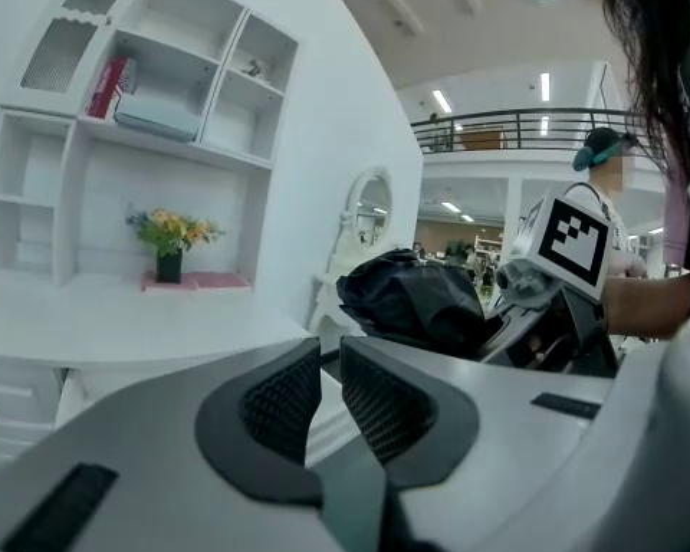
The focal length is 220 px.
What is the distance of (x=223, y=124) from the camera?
2.386 feet

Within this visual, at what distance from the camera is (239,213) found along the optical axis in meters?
0.926

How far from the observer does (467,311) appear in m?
0.154

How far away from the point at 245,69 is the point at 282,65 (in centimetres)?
22.5

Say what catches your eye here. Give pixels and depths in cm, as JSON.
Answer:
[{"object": "umbrella", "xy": [419, 298], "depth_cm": 15.7}]

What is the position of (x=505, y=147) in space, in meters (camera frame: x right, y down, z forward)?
(3.169, -2.320, 3.224)

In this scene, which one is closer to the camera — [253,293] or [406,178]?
[253,293]

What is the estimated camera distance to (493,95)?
3.487 m

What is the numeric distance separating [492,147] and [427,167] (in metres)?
1.382

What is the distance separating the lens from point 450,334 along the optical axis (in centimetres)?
15.4

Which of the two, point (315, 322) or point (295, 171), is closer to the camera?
point (295, 171)

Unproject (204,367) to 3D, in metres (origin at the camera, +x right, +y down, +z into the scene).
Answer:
(-0.053, 0.037, 0.073)

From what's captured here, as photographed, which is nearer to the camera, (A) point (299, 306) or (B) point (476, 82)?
(A) point (299, 306)

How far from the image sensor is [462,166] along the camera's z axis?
11.930 feet

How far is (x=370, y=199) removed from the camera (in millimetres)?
1669

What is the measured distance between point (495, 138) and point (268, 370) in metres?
5.117

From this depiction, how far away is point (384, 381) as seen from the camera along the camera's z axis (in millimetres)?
90

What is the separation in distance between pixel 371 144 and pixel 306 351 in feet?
5.773
